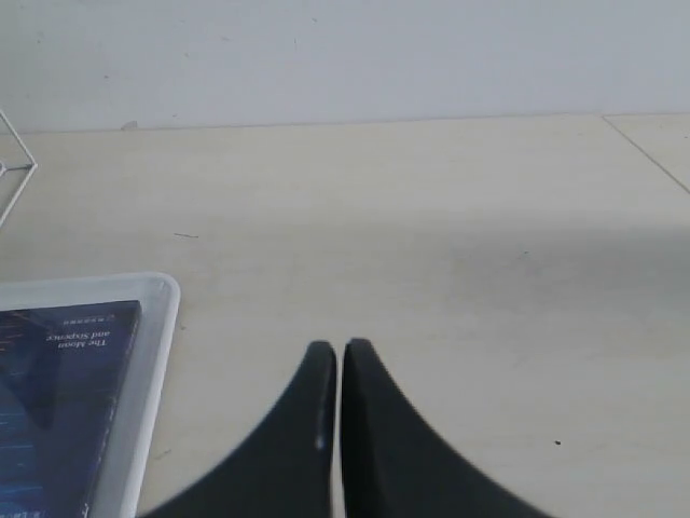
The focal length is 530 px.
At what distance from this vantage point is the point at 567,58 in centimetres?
62.9

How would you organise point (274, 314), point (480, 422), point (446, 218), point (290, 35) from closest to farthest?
1. point (480, 422)
2. point (274, 314)
3. point (446, 218)
4. point (290, 35)

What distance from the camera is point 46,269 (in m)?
0.435

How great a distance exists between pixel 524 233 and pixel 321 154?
241 mm

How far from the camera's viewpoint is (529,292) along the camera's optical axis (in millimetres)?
401

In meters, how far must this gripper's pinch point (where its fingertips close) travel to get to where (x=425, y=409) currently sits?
0.216

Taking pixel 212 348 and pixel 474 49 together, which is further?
pixel 474 49

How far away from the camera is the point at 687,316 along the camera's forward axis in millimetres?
378

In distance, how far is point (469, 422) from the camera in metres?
0.311

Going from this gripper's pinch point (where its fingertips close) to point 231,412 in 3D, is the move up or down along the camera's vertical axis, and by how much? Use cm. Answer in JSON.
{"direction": "down", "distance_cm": 7.3}

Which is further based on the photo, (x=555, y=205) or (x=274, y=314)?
(x=555, y=205)

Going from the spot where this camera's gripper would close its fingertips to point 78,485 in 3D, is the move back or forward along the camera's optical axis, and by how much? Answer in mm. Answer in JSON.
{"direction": "forward", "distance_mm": 157}

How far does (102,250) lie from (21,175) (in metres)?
0.193

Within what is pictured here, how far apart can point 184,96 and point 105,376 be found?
0.395 m

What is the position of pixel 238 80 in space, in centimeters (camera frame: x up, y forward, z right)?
(18.4, 62.7, -12.3)

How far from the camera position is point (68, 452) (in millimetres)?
293

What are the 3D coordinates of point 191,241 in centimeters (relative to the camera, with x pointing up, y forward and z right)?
(-0.3, 46.3, -13.2)

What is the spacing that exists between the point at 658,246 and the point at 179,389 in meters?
0.391

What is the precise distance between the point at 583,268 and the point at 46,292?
1.365 feet

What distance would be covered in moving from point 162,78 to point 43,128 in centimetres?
16.5

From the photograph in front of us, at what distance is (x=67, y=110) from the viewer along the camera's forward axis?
0.640m

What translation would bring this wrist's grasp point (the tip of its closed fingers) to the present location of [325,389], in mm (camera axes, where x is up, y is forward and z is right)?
(5, -27, -3)

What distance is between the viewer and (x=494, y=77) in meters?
0.637

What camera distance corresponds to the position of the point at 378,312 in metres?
0.387

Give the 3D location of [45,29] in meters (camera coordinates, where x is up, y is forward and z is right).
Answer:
(0.227, 0.587, -0.325)

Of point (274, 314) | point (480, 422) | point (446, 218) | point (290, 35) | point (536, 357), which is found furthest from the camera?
point (290, 35)

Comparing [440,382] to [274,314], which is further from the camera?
[274,314]
